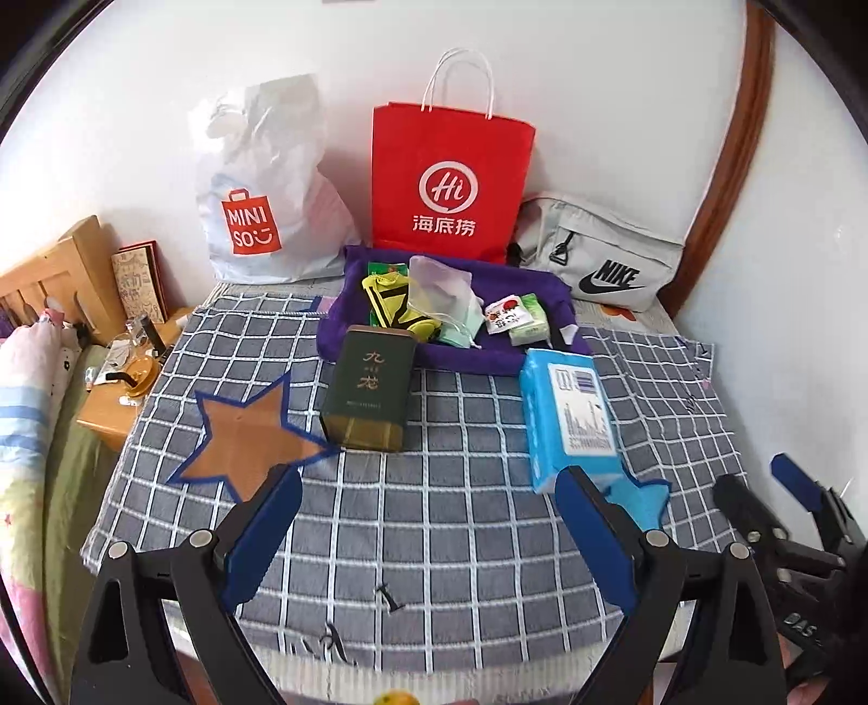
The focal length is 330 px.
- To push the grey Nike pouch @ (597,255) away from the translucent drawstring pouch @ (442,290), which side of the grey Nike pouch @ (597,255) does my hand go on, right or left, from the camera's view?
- Left
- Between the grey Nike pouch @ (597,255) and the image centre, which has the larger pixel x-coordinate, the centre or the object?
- The object
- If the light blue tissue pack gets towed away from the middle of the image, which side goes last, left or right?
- Left
